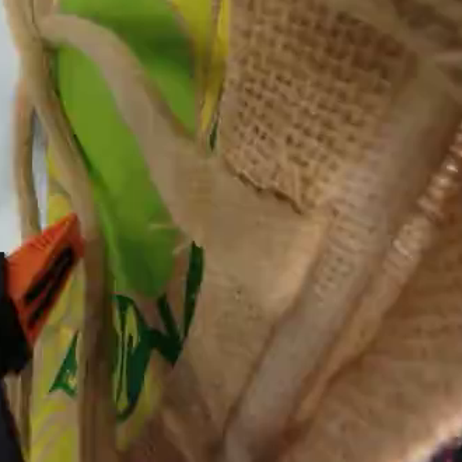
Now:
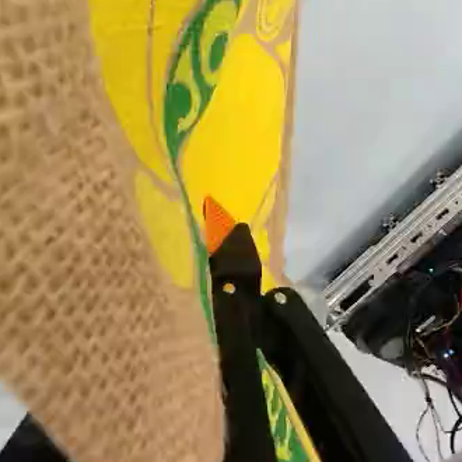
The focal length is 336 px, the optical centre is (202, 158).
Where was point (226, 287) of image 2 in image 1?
moved
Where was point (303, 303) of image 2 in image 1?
moved
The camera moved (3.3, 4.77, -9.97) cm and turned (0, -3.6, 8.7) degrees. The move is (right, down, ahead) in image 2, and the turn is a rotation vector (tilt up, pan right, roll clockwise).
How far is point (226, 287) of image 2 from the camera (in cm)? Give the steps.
In image 1: it moved, so can't triangulate
Estimated depth ≈ 13.1 cm
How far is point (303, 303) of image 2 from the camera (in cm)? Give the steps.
In image 1: it moved, so can't triangulate
Estimated depth ≈ 12.3 cm
